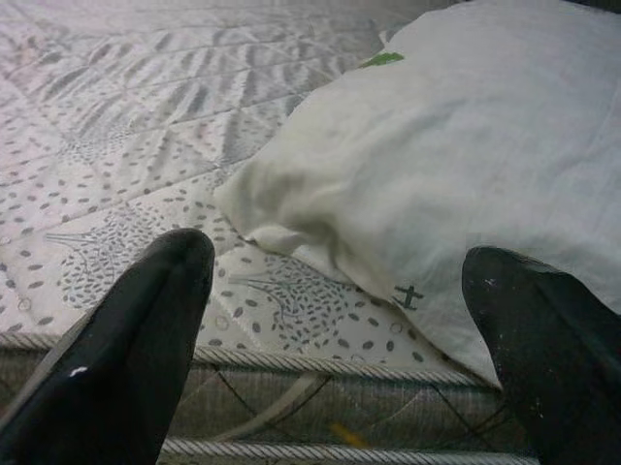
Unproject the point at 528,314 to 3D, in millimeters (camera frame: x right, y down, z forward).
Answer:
(40, 15, 74)

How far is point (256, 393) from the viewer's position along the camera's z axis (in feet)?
0.847

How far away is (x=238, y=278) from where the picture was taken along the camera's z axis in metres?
0.305

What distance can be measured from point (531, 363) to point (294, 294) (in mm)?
236

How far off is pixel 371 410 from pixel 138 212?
0.246m

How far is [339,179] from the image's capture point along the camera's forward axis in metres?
0.258

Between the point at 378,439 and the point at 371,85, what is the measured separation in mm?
258

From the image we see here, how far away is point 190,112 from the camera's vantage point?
478mm

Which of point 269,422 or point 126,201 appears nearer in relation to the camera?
point 269,422

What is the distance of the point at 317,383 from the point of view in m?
0.262

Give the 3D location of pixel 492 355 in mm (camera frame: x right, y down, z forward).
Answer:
(40, 27, 89)

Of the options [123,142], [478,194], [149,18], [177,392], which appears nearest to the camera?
[177,392]

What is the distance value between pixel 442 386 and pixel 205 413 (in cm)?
16.0

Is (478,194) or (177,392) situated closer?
(177,392)

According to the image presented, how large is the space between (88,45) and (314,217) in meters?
0.535

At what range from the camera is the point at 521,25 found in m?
0.329

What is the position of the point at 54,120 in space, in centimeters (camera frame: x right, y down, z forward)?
(-28.1, -12.3, 42.7)

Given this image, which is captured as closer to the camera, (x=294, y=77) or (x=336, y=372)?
(x=336, y=372)

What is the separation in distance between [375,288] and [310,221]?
0.221 ft

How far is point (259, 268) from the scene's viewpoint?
1.033 feet

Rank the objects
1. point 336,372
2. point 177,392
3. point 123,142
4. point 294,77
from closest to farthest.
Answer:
point 177,392, point 336,372, point 123,142, point 294,77

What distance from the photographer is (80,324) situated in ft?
0.211

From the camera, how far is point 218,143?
43.8 centimetres
